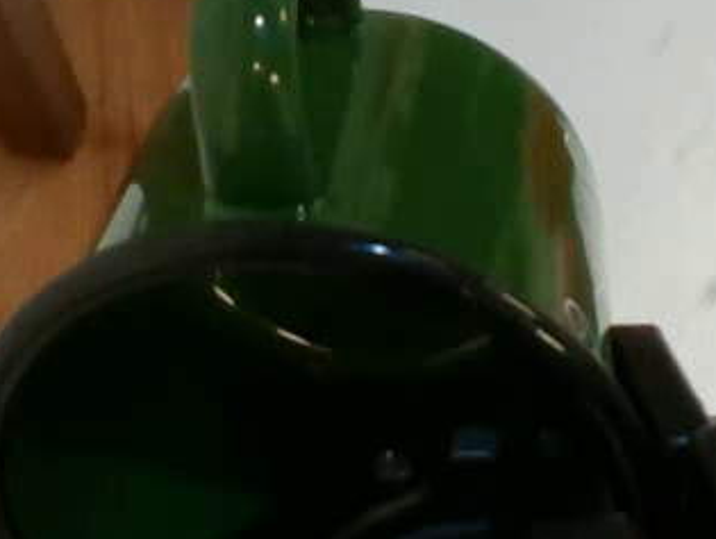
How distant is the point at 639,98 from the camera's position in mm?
474

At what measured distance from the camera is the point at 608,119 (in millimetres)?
471

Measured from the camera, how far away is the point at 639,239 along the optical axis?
45.1cm

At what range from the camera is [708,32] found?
1.587 ft

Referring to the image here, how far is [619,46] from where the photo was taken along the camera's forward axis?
48.3 centimetres

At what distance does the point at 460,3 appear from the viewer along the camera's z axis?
49.3cm

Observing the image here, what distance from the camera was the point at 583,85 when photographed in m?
0.477

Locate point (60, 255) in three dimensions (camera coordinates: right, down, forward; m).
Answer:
(-0.096, -0.004, 0.443)

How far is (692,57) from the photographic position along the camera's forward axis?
48.0cm

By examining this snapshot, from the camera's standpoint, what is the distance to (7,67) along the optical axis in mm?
400

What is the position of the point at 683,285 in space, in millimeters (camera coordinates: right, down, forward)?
(104, 5, 444)

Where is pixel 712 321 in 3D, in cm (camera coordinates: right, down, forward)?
(11.2, 1.6, 43.8)
